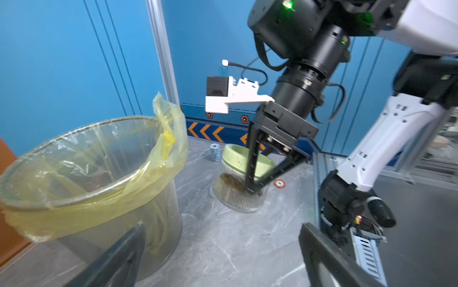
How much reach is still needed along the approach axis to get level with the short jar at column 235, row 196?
10.0 cm
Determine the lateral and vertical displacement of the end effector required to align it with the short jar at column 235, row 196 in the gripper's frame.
Right: 1.5 cm, then down: 7.3 cm
